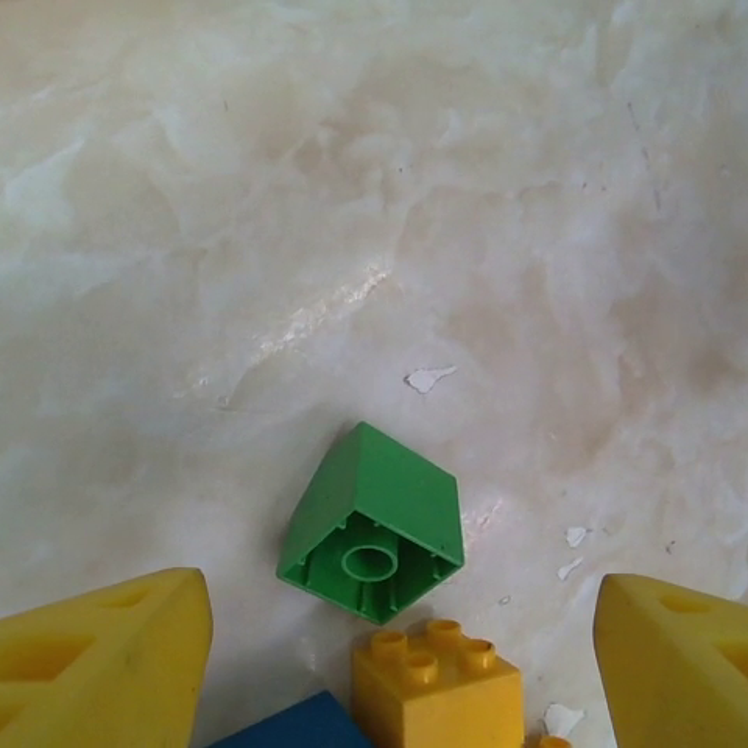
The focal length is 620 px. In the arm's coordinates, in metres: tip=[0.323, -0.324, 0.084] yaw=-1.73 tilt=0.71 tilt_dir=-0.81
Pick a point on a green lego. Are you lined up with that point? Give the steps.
Green lego: pixel (374, 536)
Where the gripper would land if it went straight down: (296, 548)
Gap right in the picture ≈ 0.016 m
Gap up in the picture ≈ 0.003 m
Picture right, in the arm's axes = (cos(yaw), sin(yaw)) = (cos(-1.73), sin(-1.73)) = (-0.159, -0.987)
Picture up, in the arm's axes = (-sin(yaw), cos(yaw)) = (0.987, -0.159)
Move = gap right × picture right + gap up × picture up = 0.016 × (-0.159, -0.987) + 0.003 × (0.987, -0.159) = (0.000, -0.016) m
Goal = tip + move = (0.323, -0.324) + (0.000, -0.016) = (0.323, -0.340) m
Length of the move = √(0.000² + (-0.016)²) = 0.016 m
Lined up (within 0.02 m)? 0.016 < 0.02, so yes
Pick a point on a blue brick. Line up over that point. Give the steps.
Blue brick: pixel (317, 723)
Where the gripper would land if it went straight down: (296, 548)
Gap right in the picture ≈ 0.006 m
Gap up in the picture ≈ -0.041 m
Picture right, in the arm's axes = (cos(yaw), sin(yaw)) = (cos(-1.73), sin(-1.73)) = (-0.159, -0.987)
Picture up, in the arm's axes = (-sin(yaw), cos(yaw)) = (0.987, -0.159)
Move = gap right × picture right + gap up × picture up = 0.006 × (-0.159, -0.987) + (-0.041) × (0.987, -0.159) = (-0.041, 0.001) m
Goal = tip + move = (0.323, -0.324) + (-0.041, 0.001) = (0.282, -0.323) m
Length of the move = √((-0.041)² + 0.001²) = 0.041 m
Lined up before moving (within 0.02 m)? 0.041 ≥ 0.02, so no
